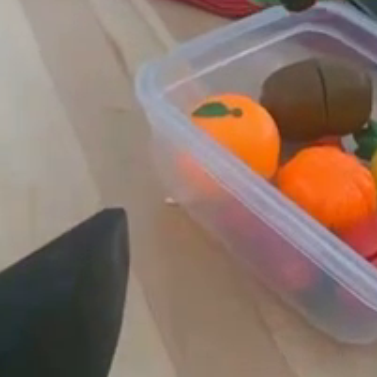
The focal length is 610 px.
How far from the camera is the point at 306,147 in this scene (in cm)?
35.0

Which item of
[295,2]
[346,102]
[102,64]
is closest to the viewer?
[295,2]

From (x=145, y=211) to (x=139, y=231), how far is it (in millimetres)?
14

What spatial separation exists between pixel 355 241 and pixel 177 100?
108mm

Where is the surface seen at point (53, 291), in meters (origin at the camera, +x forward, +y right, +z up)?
(0.074, -0.016, -0.012)

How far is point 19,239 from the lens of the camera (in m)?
0.29

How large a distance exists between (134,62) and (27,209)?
141mm

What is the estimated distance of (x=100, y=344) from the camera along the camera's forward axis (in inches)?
3.58

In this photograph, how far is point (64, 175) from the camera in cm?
32.2

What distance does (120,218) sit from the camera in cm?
10.1

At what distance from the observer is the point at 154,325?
27.1cm

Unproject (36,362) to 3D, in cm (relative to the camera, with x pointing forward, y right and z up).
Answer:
(6.9, -1.7, -1.9)

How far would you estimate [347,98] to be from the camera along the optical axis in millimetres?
340

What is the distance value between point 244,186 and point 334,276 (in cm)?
5.0

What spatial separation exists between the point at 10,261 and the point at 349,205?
16.3cm

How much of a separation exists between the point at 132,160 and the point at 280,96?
90mm

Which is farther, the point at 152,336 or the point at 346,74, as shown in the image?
the point at 346,74

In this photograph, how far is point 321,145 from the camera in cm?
34.6

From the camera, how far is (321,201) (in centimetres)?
29.7

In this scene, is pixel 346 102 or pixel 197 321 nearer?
pixel 197 321

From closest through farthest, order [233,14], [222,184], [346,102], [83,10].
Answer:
[222,184]
[346,102]
[83,10]
[233,14]

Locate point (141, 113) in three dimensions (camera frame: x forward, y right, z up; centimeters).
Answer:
(36.7, -2.8, 4.6)

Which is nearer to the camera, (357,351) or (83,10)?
(357,351)
